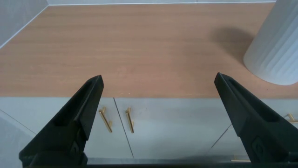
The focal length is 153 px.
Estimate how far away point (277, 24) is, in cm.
36.3
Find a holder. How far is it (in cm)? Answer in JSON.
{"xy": [274, 47], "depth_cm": 37.8}
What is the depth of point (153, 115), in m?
0.519
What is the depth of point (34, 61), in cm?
48.7
